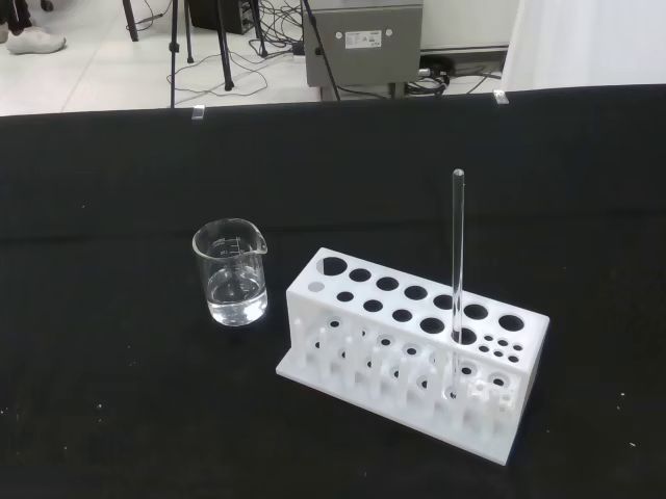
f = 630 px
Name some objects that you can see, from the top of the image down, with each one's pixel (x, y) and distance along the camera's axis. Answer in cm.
black tripod: [222, 35], 267.7 cm
white shoe: [33, 40], 309.5 cm
gray metal box: [364, 42], 242.9 cm
white curtain: [555, 44], 149.6 cm
glass beaker: [229, 253], 69.0 cm
white test tube rack: [378, 339], 57.6 cm

